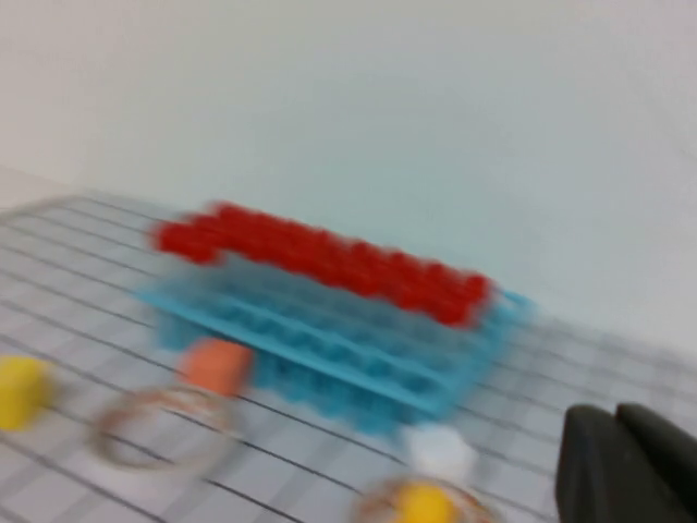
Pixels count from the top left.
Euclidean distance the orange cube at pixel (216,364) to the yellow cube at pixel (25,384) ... 11.9 cm.
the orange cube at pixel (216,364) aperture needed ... 4.3 cm.
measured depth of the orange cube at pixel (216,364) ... 41.2 cm.
